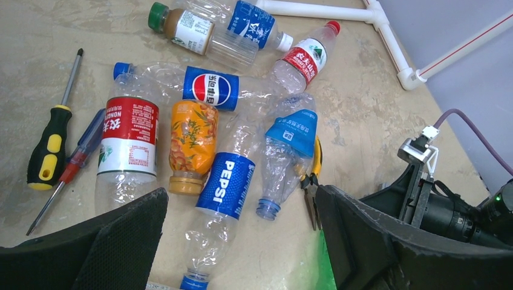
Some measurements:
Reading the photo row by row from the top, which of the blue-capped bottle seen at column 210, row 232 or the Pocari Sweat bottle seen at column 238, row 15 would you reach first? The Pocari Sweat bottle
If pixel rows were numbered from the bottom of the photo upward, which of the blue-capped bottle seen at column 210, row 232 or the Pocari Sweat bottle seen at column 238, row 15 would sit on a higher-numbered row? The Pocari Sweat bottle
